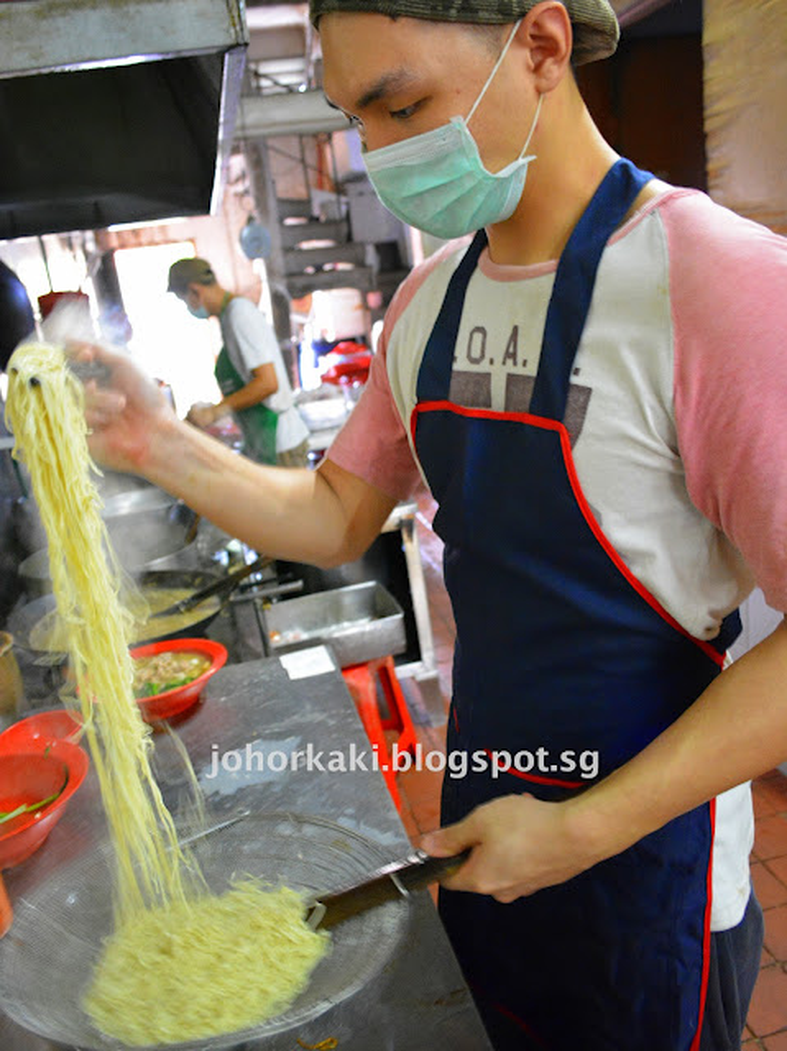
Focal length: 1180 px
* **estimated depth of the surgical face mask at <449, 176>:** 0.91 m.
